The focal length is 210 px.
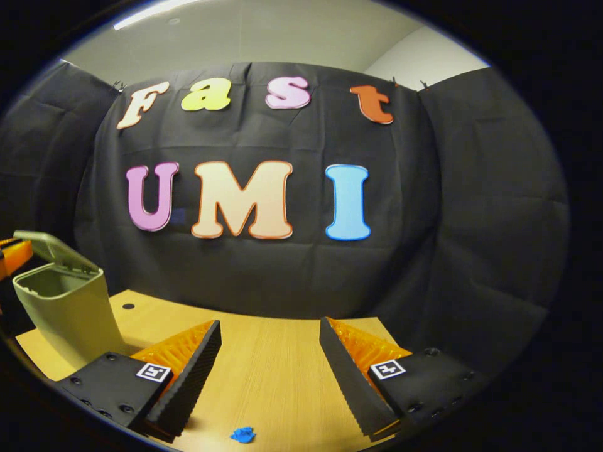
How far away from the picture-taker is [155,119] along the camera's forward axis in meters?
0.666

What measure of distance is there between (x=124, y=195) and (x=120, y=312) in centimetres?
57.6

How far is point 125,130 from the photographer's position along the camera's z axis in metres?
0.646

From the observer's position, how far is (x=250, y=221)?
70.6cm

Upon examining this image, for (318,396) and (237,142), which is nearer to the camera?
(318,396)

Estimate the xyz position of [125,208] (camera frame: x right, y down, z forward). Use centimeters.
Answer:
(-75.0, -11.2, 66.0)

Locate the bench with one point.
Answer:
(271, 370)

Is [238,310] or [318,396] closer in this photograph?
[318,396]

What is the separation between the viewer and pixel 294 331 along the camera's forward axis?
629 mm

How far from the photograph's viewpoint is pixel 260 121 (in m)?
0.724

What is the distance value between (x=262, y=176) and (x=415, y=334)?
109.6 centimetres

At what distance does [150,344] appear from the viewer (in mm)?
376

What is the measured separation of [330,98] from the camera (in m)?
0.747

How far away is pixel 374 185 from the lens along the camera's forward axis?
75.2 cm

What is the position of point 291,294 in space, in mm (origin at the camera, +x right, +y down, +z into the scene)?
(-30, 285, 725)

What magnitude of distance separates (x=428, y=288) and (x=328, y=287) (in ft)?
1.691

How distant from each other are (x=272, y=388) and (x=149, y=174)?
952 millimetres
